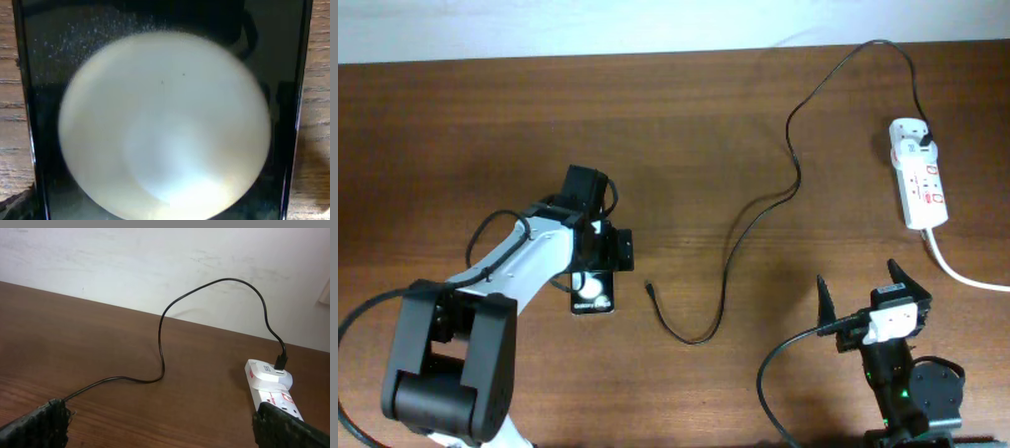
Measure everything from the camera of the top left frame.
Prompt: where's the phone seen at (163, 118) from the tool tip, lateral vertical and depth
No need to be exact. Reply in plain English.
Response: Go 1 centimeter to the left, 3 centimeters up and 0 centimeters forward.

